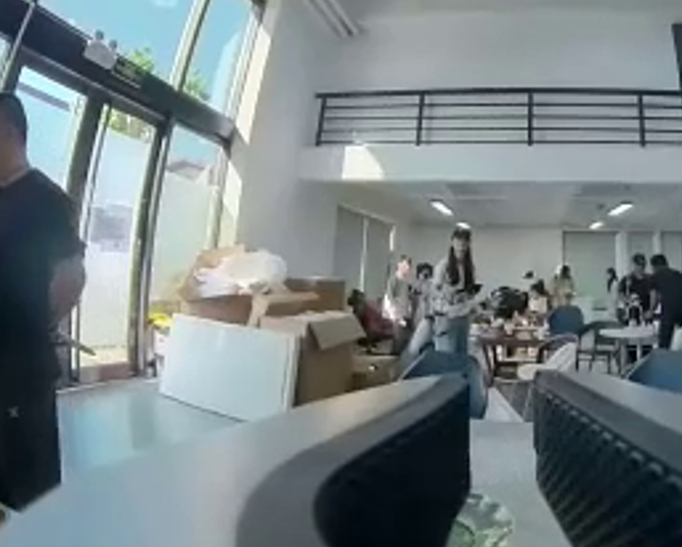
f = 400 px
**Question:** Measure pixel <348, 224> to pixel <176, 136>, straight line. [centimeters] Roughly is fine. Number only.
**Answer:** 348

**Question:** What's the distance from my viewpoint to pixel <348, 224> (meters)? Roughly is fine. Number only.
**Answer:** 6.82

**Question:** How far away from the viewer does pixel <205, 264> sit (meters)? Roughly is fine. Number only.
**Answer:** 3.98

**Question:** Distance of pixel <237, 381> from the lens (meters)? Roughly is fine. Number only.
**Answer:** 3.14

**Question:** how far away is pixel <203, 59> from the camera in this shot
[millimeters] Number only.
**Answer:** 3952

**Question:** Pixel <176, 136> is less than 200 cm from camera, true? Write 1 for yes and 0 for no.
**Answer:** 0

